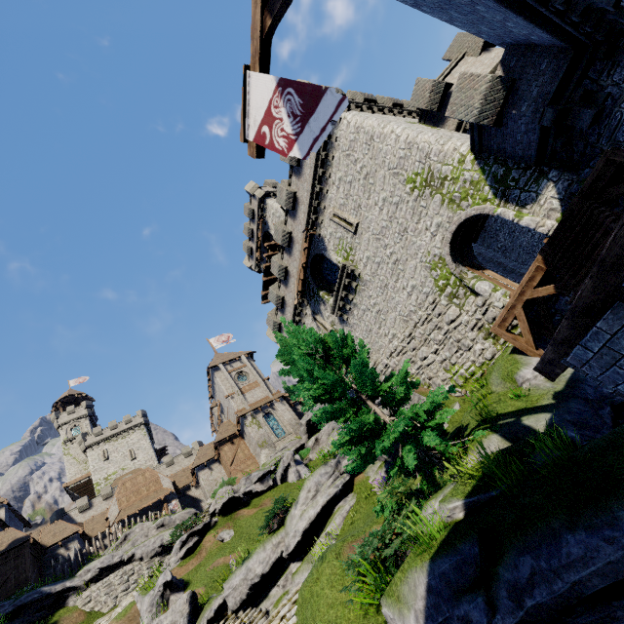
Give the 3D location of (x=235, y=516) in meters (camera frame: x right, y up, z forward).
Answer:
(-5.44, -14.53, 22.19)

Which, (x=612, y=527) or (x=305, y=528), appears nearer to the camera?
(x=612, y=527)

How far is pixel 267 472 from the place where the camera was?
25.1 metres

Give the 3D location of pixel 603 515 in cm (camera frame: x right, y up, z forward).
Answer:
(321, -224, 344)

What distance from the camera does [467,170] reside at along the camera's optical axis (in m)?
13.2

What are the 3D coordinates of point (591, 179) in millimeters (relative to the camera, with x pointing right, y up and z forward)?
(7386, 3493, 8250)

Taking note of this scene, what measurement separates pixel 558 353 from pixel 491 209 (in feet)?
31.5

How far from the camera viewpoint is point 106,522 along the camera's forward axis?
33344 mm

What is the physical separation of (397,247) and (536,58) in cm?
889

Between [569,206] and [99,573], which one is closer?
[569,206]

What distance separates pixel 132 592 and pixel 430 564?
25.3 m

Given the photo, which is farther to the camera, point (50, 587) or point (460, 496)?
point (50, 587)

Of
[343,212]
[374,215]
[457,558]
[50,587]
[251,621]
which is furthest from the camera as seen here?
[50,587]

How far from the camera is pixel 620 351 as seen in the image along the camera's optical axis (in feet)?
11.1

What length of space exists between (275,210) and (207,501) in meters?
33.9

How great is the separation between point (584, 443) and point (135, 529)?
32472 mm

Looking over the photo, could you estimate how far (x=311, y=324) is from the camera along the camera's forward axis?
2597cm

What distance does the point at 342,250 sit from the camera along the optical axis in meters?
20.6

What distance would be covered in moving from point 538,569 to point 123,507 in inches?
1658

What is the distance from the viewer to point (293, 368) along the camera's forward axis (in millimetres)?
19719

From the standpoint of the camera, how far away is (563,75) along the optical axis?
9180 millimetres

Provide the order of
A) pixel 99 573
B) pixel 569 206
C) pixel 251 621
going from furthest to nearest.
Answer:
pixel 99 573 → pixel 251 621 → pixel 569 206

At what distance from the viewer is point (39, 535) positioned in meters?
31.7
